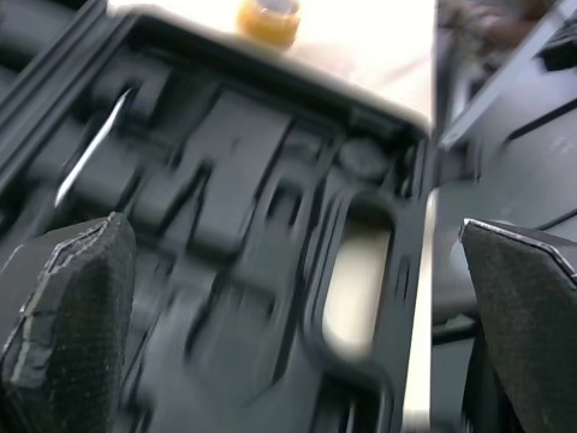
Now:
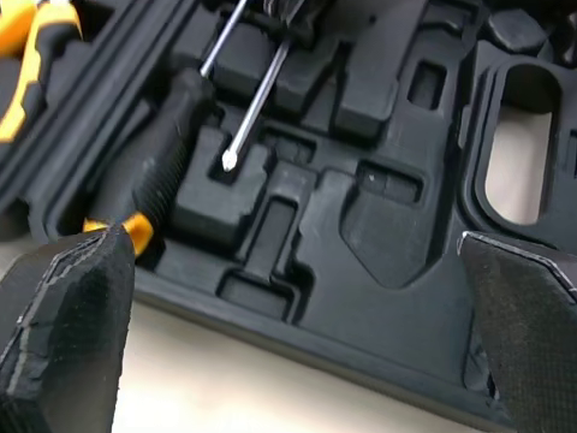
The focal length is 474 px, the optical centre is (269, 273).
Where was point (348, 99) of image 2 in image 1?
[206, 217]
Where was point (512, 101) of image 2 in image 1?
[360, 222]
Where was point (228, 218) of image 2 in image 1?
hidden
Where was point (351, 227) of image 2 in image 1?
[203, 344]
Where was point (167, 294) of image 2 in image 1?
hidden
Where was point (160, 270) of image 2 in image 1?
hidden
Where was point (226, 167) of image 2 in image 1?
hidden
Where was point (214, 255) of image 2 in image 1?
hidden
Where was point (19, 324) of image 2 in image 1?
on the gripper
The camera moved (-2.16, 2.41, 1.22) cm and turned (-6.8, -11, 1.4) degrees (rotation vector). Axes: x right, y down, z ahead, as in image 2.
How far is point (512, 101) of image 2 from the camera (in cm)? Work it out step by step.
Match in image 1: (360, 222)
Lens distortion: small
Without the rotation = (360, 222) rotated by (6.8, 11, -1.4) degrees = (460, 156)
Disparity in y = 156 - 101 = 55 px
Pixels from centre = 156 - 273 = -117 px
Depth = (focal length * move down - pixels from centre * move ahead) / disparity = (474 * 2.41 - (-117) * 1.22) / 55 = (1142.34 - (-142.74)) / 55 = 1285.08 / 55 = 23.4 cm
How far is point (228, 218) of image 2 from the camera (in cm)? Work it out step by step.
Match in image 1: hidden, so can't triangulate
Depth: about 16.9 cm
